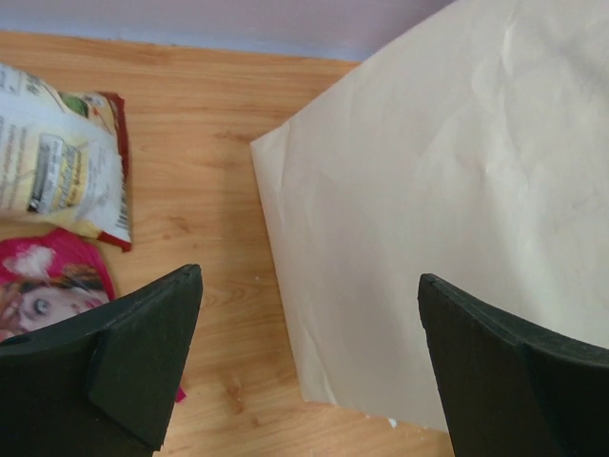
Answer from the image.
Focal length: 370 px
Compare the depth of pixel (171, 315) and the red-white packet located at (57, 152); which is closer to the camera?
It's pixel (171, 315).
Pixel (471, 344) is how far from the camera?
Somewhere near 100 mm.
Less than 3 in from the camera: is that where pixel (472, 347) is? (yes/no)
no
